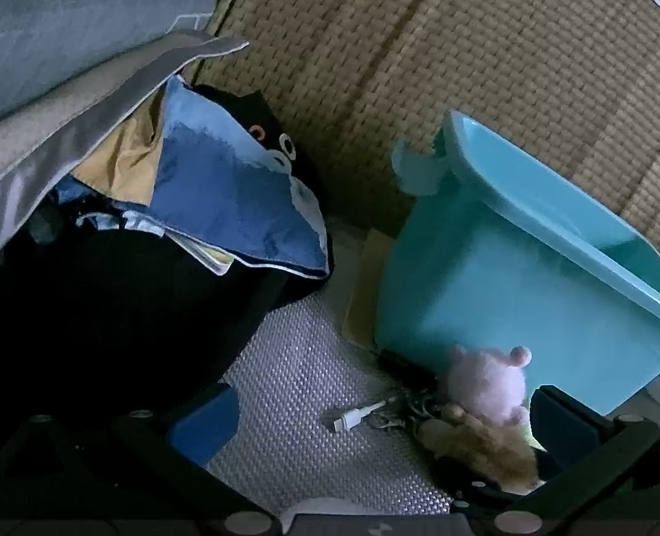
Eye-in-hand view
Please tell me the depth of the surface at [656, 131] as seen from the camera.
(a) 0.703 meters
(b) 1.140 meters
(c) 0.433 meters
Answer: c
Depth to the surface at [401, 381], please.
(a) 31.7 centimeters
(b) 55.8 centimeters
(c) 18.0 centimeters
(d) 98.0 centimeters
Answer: a
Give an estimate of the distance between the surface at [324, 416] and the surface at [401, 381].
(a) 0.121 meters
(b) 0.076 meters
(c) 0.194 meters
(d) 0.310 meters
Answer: b
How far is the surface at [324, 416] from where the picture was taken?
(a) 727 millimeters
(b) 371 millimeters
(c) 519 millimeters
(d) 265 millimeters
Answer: d
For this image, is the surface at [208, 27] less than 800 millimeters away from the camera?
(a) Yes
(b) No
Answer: a
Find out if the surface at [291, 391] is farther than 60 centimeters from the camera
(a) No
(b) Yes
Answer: a
